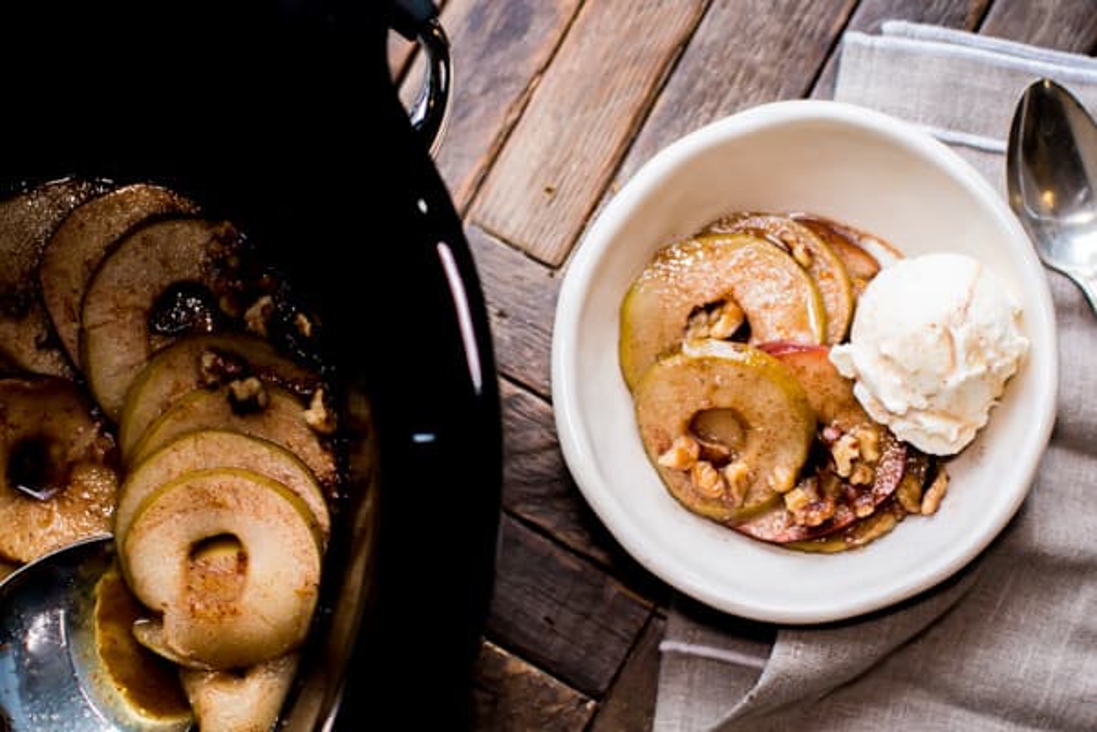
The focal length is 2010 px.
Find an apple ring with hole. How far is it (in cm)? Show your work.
Pixel: (218, 458)
Edge pixels: (127, 474), (311, 471)
Span in the image = √((311 - 127)² + (474 - 471)²) = 184 px
Real span ≈ 5.7 cm
Distance = focal length · real span / span in the image = 2010 · 5.7 / 184 = 62.3 cm
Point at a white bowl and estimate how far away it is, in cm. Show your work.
Pixel: (845, 193)
Edge pixels: (761, 617), (827, 105)
Span in the image = √((827 - 761)² + (617 - 105)²) = 516 px
Real span ≈ 17.8 cm
Distance = focal length · real span / span in the image = 2010 · 17.8 / 516 = 69.3 cm
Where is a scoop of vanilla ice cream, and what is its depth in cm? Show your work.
Pixel: (933, 350)
Edge pixels: (911, 443), (955, 255)
Span in the image = √((955 - 911)² + (443 - 255)²) = 193 px
Real span ≈ 6.5 cm
Distance = focal length · real span / span in the image = 2010 · 6.5 / 193 = 67.7 cm
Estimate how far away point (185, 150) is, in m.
0.652
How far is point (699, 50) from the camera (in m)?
0.740
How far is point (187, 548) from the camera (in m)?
0.621
